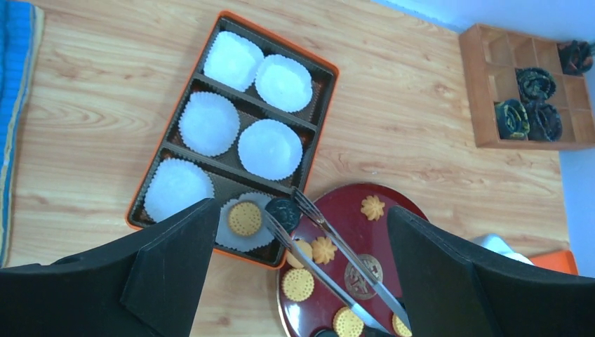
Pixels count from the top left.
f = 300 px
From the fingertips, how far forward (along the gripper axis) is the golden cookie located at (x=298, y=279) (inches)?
3
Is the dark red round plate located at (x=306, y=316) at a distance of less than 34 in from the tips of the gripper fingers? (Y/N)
Y
